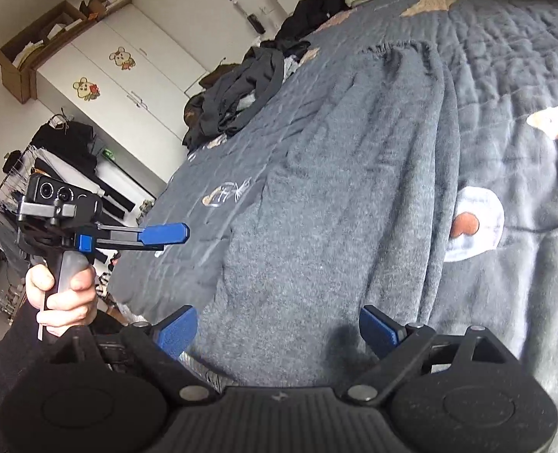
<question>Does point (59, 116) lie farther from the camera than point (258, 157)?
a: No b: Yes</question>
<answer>b: Yes</answer>
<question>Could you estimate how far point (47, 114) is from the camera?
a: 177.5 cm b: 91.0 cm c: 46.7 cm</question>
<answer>a: 177.5 cm</answer>
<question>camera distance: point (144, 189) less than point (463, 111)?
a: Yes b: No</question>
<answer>b: No</answer>
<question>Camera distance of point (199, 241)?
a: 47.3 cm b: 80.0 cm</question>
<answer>a: 47.3 cm</answer>
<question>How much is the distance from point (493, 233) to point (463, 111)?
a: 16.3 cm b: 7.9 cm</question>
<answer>a: 16.3 cm</answer>
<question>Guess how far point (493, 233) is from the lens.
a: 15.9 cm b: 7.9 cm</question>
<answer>a: 15.9 cm</answer>
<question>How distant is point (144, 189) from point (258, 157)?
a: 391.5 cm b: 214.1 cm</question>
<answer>b: 214.1 cm</answer>
